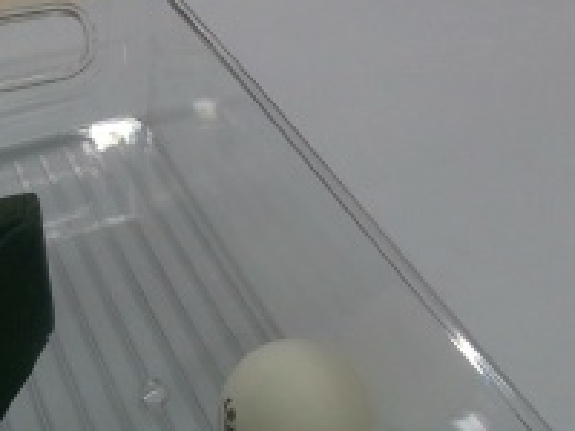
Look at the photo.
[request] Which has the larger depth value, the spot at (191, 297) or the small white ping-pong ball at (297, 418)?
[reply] the spot at (191, 297)
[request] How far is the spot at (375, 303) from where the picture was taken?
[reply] 16.0 cm
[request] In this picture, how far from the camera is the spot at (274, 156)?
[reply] 18.5 cm
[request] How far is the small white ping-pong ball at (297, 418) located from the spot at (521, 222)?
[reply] 15.5 cm
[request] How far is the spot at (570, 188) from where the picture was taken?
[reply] 28.7 cm
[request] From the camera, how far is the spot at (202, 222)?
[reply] 24.0 cm
